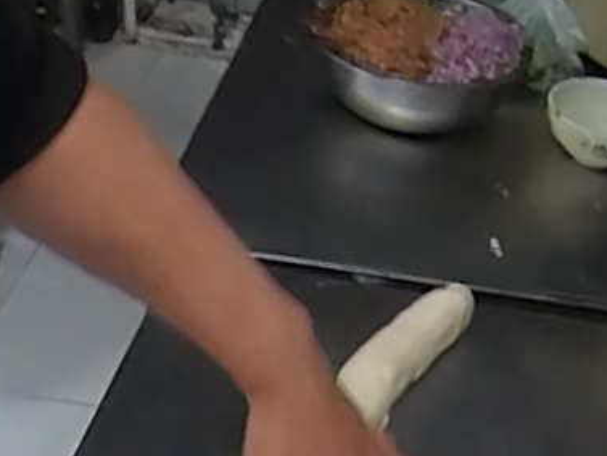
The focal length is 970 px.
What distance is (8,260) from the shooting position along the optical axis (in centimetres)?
204.1

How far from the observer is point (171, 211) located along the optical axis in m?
0.499

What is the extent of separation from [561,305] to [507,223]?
236 millimetres

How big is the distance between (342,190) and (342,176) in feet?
0.057

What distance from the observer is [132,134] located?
492mm

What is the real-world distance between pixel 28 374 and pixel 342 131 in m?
1.145

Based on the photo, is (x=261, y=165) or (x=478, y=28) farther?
(x=261, y=165)

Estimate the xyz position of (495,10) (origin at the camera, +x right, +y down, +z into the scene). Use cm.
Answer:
(22.0, -25.0, 109.6)

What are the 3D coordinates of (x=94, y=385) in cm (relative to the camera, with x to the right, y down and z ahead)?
(-41.6, 31.4, 198.9)

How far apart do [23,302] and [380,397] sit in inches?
57.51

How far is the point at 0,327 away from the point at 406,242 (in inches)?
46.25

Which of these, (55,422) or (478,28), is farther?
(55,422)

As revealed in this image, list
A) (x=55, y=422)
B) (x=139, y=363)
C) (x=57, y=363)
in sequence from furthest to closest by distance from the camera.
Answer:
(x=57, y=363) → (x=55, y=422) → (x=139, y=363)

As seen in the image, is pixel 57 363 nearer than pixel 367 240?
No

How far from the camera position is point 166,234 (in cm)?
50.6

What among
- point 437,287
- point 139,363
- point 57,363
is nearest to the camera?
point 139,363

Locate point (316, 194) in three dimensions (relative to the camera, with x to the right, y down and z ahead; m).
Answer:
(0.015, -0.039, 1.132)

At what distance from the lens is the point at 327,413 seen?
54.6 centimetres

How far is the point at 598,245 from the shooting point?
1017mm

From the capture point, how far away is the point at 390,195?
3.614ft

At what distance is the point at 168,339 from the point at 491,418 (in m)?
0.261

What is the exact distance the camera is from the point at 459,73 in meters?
0.998

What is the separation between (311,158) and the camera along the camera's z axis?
3.683ft
